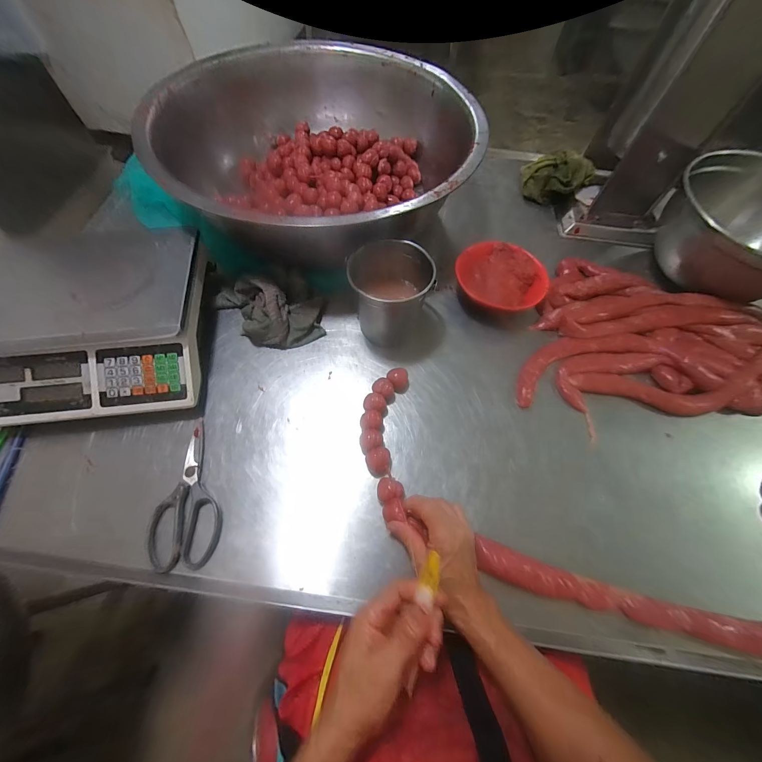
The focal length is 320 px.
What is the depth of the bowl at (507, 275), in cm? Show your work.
Opposite edges: (455, 278), (549, 278)
Physical size across the view ≈ 18.2 cm
Size in pixels = 549 − 455 = 94 px
Depth = focal length × physical size / size in pixels = 320 × 18.2 / 94 = 62.0 cm
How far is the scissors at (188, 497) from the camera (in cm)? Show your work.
Opposite edges: (203, 425), (147, 555)
Physical size across the view ≈ 20.4 cm
Size in pixels = √((203 − 147)² + (555 − 425)²) = 142 px
Depth = focal length × physical size / size in pixels = 320 × 20.4 / 142 = 46.0 cm
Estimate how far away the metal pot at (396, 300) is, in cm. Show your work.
Opposite edges: (390, 239), (390, 347)
Physical size across the view ≈ 18.4 cm
Size in pixels = 347 − 239 = 108 px
Depth = focal length × physical size / size in pixels = 320 × 18.4 / 108 = 54.5 cm
